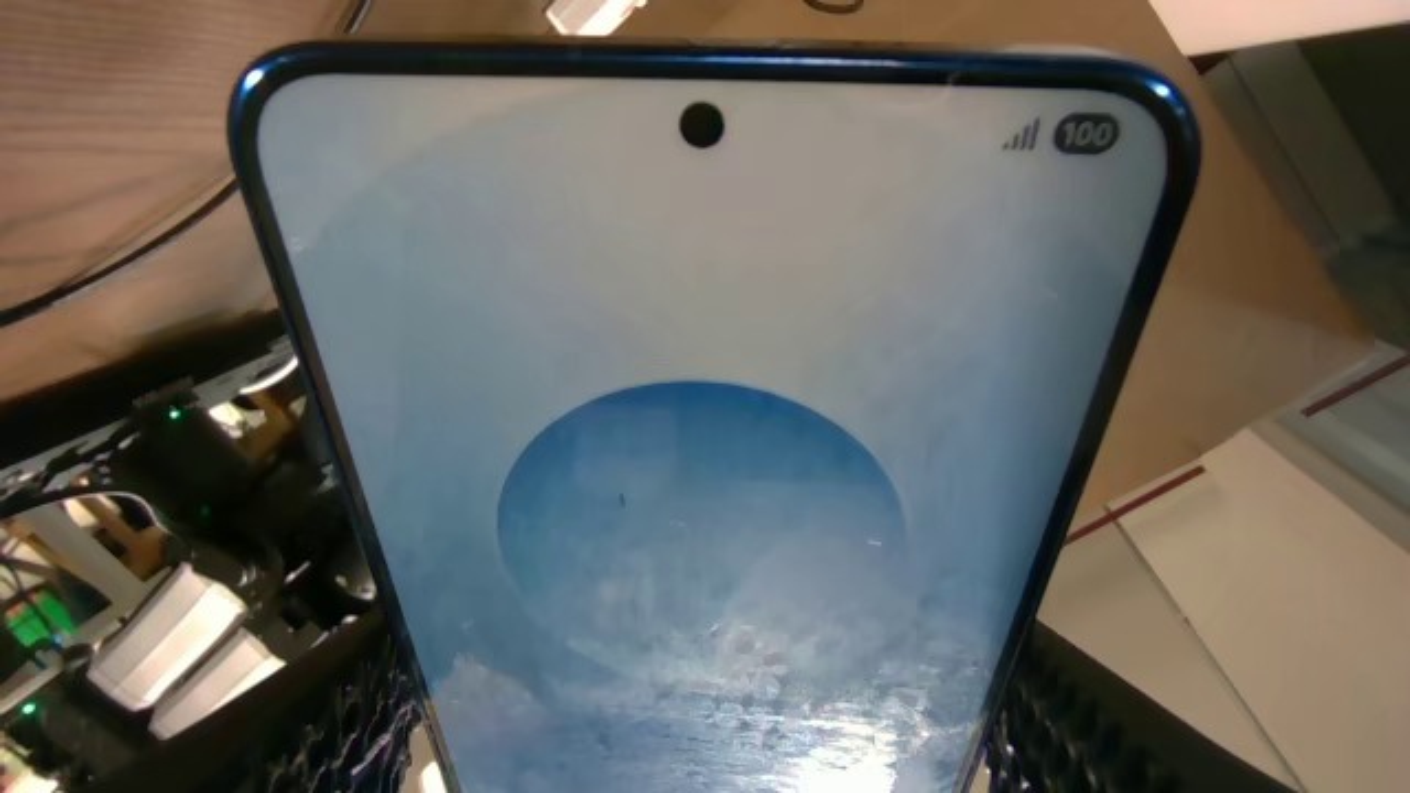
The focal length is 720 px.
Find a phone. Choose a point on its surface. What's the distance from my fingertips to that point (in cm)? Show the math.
Where the fingertips would meet: pixel (703, 650), depth ~ 9.5 cm
Phone: pixel (717, 296), depth ~ 6.6 cm
Forward = object depth - fingertip depth = 6.6 - 9.5 = -2.9 cm
Right of the fingertips ~ 0.2 cm
Down from the fingertips ~ -4.3 cm
Straight-line distance = sqrt(forward**2 + right**2 + down**2) = sqrt((-2.9)**2 + 0.2**2 + (-4.3)**2) = 5.2 cm
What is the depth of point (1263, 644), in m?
1.847
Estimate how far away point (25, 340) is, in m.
0.330
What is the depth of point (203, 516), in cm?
43.1
